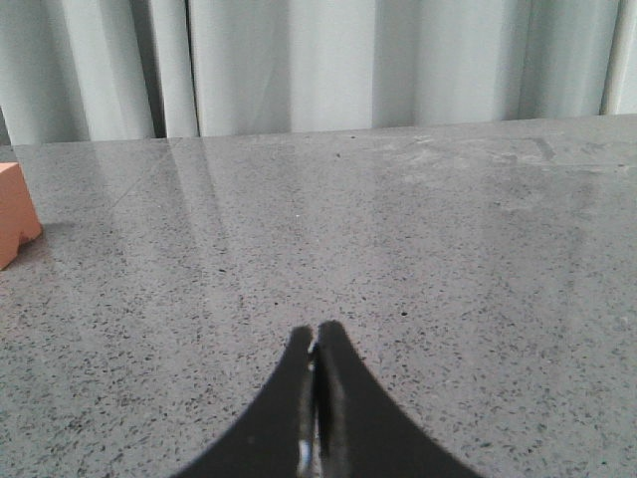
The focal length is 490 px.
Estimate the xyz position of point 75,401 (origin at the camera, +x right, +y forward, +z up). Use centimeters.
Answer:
(-11.0, 22.7, -8.0)

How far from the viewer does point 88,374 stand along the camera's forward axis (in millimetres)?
243

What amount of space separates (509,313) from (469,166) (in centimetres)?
25.0

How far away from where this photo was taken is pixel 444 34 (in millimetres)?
609

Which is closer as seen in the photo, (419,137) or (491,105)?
(419,137)

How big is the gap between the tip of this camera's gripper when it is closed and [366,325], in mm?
153

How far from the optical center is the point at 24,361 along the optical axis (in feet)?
0.835

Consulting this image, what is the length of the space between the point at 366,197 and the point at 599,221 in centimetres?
17.9

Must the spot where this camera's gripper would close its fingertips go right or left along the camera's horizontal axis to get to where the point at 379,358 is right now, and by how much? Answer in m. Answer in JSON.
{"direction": "right", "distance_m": 0.029}

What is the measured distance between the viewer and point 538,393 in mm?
216

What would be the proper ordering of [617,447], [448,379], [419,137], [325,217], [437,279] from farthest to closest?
1. [419,137]
2. [325,217]
3. [437,279]
4. [448,379]
5. [617,447]

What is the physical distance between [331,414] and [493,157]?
0.476m

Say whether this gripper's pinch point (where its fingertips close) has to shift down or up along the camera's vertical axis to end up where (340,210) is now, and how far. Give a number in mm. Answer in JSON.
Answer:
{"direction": "up", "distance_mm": 46}

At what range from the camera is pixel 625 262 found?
31.0 cm

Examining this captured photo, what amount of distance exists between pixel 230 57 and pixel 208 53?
0.027 meters

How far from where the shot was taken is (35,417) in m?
0.220

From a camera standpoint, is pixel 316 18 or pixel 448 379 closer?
pixel 448 379

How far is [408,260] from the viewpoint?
32.8 centimetres

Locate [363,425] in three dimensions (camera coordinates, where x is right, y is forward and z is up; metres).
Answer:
(0.007, 0.072, -0.029)

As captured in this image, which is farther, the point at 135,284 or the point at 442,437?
the point at 135,284

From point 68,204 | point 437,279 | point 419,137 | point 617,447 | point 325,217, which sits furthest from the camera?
point 419,137

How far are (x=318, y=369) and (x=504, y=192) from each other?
37.4 centimetres

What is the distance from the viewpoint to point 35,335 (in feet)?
0.903

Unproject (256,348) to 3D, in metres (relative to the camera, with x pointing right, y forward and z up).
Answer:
(-0.030, 0.254, -0.062)

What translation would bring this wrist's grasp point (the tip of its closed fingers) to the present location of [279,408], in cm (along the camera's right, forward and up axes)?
(-0.9, -3.9, 0.3)

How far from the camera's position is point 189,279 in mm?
321

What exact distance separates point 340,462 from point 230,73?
613 millimetres
